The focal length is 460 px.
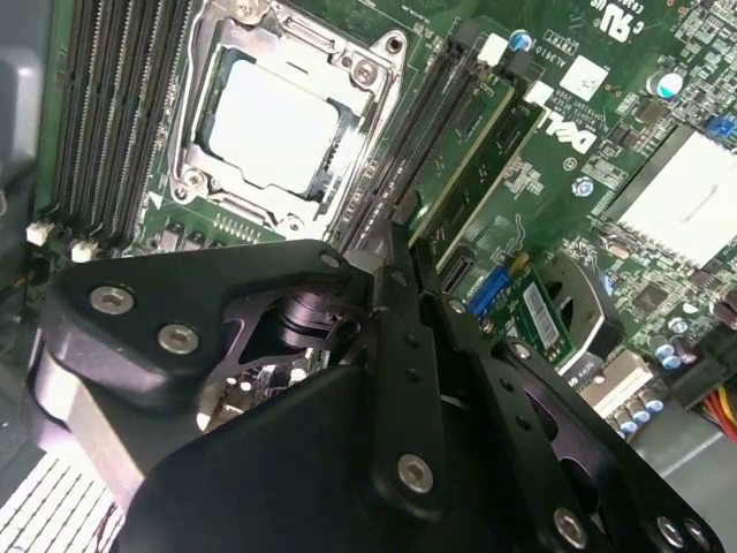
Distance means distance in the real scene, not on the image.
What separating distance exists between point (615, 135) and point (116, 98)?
0.639ft

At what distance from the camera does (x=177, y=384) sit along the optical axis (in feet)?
0.23

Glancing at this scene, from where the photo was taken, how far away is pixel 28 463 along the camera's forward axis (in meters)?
0.20

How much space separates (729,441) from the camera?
204 millimetres

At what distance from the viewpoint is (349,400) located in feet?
0.27

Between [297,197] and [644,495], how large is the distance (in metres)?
0.15

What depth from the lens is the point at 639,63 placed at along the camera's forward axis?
0.16 meters

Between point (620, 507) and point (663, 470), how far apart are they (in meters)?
0.18

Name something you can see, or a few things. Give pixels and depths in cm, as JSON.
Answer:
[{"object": "socket", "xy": [276, 114], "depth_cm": 17.3}]

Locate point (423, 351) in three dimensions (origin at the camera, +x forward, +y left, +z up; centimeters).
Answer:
(9.5, -1.2, -1.6)

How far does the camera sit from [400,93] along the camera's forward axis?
6.71 inches

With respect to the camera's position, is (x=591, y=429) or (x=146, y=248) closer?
(x=591, y=429)

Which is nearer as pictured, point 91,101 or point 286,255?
point 286,255

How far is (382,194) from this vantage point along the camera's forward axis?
0.19m

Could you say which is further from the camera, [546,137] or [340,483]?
[546,137]

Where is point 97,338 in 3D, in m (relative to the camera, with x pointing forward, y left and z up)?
(0.067, 0.040, -0.010)

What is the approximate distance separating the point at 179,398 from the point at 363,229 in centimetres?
13.8

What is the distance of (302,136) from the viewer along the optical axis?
0.18 meters
